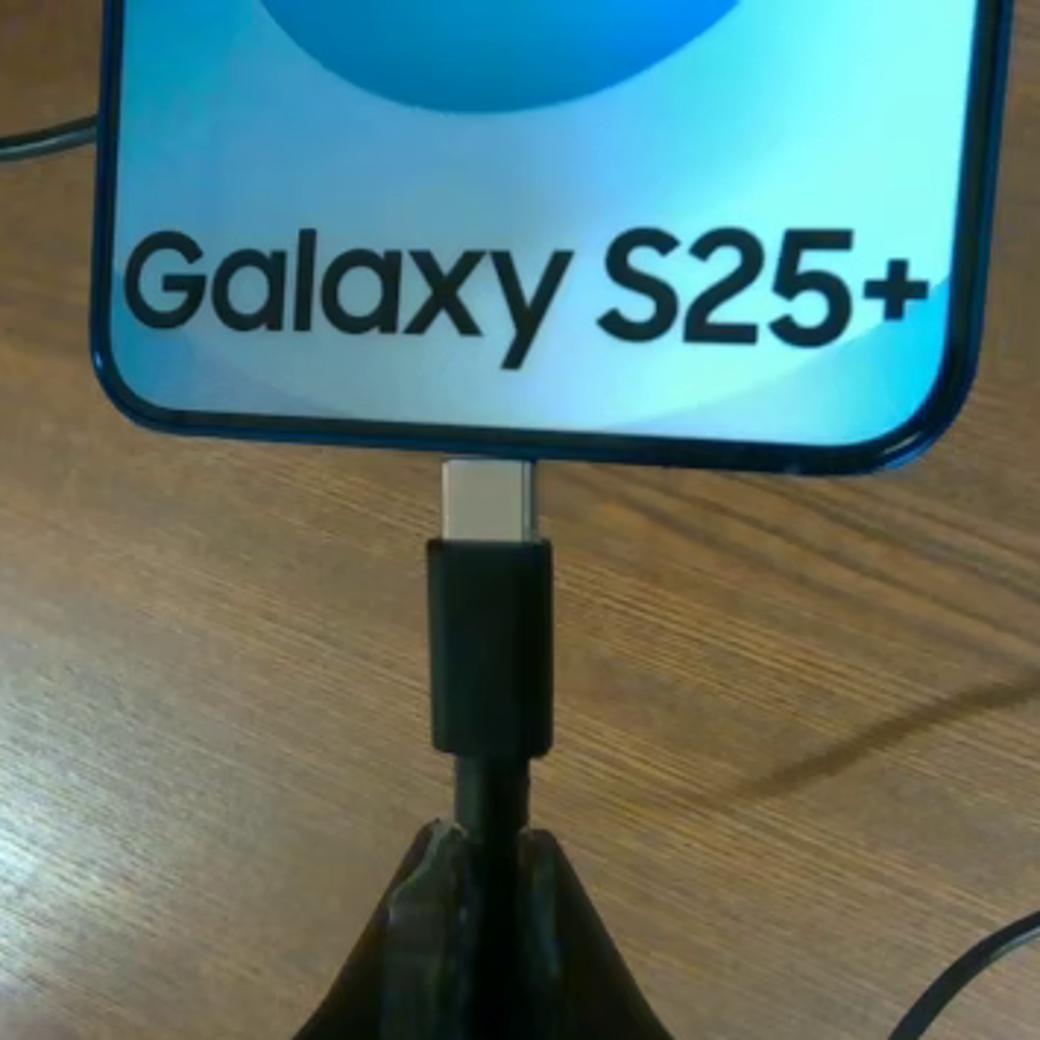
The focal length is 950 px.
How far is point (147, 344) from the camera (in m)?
0.09
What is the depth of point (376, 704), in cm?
30.2
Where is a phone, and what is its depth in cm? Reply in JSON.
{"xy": [505, 229], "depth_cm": 7.8}
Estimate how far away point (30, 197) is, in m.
0.37
